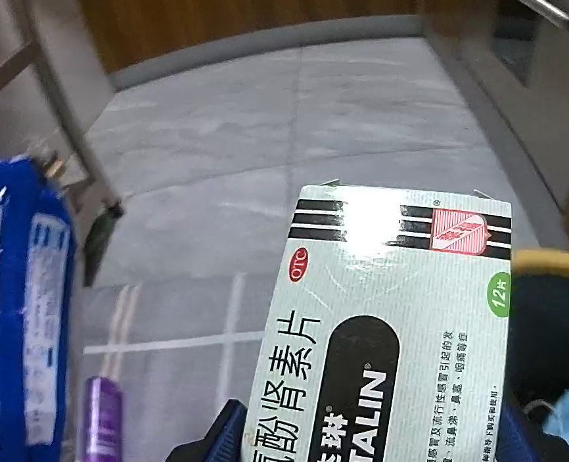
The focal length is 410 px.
need distance the surface at (x=503, y=355) to the blue face mask located at (x=567, y=424)
Tell me briefly.
Straight line: 342 millimetres.
Could you work out the distance between the pale green Coltalin medicine box located at (x=380, y=391) and the purple tube located at (x=101, y=424)? Tell me briefly.
Close to 275 millimetres.
how far away is the surface at (x=137, y=383) from the surface at (x=368, y=24)
Tell me briefly.
Around 1393 millimetres, point to point.
Given the pale green Coltalin medicine box located at (x=380, y=391) and the purple tube located at (x=101, y=424), return the one farther from the camera. Tell me briefly.
I think the purple tube.
